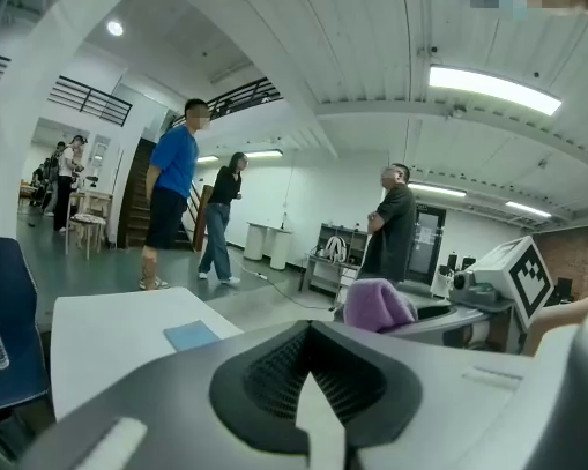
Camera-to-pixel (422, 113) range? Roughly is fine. Its depth is about 5 feet.
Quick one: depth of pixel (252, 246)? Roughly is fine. The camera is 12 feet from pixel (252, 246).
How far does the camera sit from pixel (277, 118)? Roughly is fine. Maybe 9 feet.
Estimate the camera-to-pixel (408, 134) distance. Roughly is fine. Its depth is about 7 feet.
